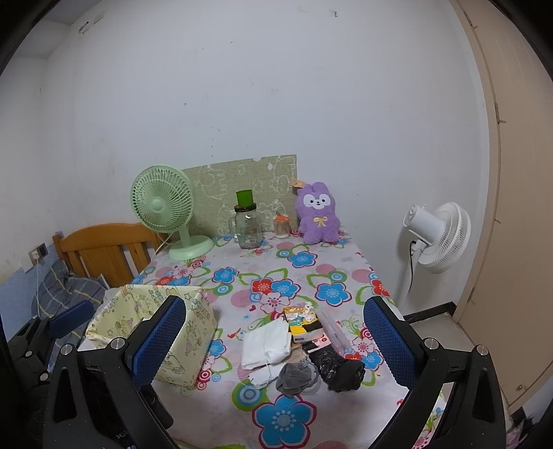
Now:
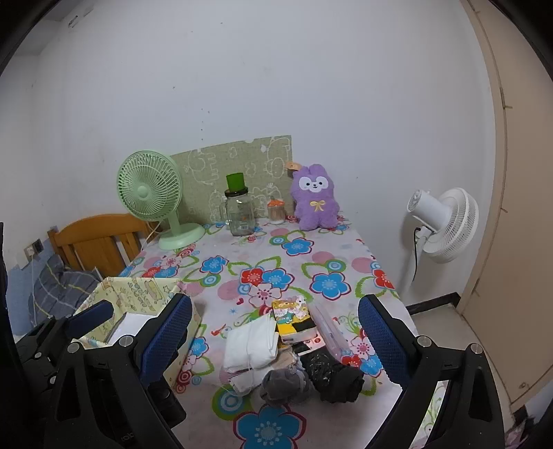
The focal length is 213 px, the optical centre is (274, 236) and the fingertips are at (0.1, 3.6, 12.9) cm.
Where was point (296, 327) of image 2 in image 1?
[306, 328]
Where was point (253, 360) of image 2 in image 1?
[270, 356]
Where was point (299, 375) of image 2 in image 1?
[310, 368]
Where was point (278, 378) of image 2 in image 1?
[293, 369]
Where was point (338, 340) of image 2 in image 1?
[342, 339]
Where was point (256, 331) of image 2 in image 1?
[272, 332]
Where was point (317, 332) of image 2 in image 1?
[324, 333]
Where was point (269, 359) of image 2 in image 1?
[284, 355]
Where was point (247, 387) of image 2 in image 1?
[265, 381]
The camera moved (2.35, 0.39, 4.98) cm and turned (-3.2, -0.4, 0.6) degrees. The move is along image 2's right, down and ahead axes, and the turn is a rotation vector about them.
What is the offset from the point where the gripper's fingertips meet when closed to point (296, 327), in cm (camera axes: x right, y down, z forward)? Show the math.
Match in image 1: (306, 328)
Lens distortion: too large to triangulate
Depth ≈ 26.5 cm
Right of the camera ≈ 2.9 cm
Down from the camera ≈ 12.1 cm
From the fingertips = (right, down, depth) − fingertips = (2.9, 12.1, 26.5) − (0.1, 3.6, 12.9) = (2.8, 8.5, 13.6) cm
Between the fingers? no
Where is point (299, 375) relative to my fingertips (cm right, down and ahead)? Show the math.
Match in image 1: (310, 368)
Lens distortion: large, but it has little effect on this depth
With the camera's turn undone = (310, 368) rotated by (3.2, 0.4, -0.6) degrees = (312, 352)
Shift in y = 352 − 375 = -23 px
Pixels from centre = 352 − 236 = 116 px
Depth = (focal length × move down − pixels from centre × move ahead) / shift = (213 × 0.39 − 116 × 4.98) / (-23) = (83.07 − 577.68) / (-23) = -494.61 / (-23) = 21.5 cm
Right of the camera ≈ 3.0 cm
Down from the camera ≈ 16.7 cm
From the fingertips = (right, down, depth) − fingertips = (3.0, 16.7, 21.5) − (0.1, 3.6, 12.9) = (2.9, 13.1, 8.6) cm
Between the fingers? no
